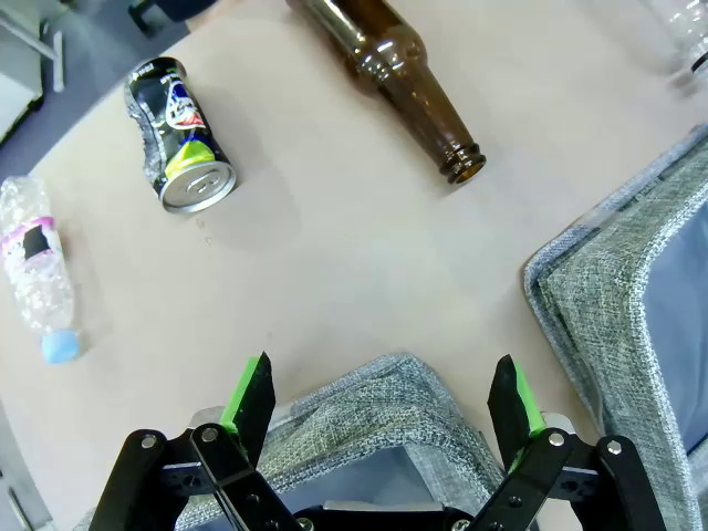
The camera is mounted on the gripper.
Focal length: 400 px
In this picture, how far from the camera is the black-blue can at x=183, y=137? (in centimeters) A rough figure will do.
22 cm
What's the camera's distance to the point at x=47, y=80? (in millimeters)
1150 mm
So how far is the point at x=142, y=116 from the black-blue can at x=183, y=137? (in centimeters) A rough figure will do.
4 cm
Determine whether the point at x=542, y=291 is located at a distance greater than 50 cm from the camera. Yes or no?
no
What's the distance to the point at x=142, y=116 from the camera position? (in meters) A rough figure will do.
0.23 m
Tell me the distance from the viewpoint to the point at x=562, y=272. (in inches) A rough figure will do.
7 in
